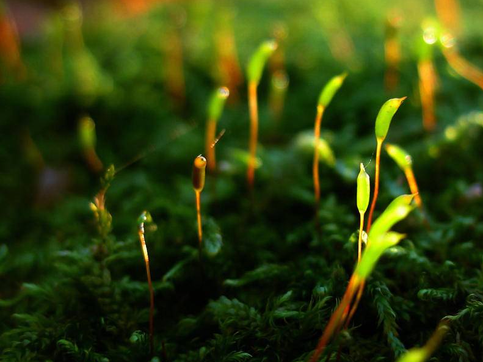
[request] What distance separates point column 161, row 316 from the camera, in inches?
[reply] Roughly 2.7 in
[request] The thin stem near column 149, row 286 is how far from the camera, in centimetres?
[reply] Roughly 6.1 cm
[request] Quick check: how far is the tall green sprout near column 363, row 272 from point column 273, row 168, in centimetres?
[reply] Roughly 3.5 cm
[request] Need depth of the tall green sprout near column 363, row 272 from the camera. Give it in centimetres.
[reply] Roughly 5.1 cm
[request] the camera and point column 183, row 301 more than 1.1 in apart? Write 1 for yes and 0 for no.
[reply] 1
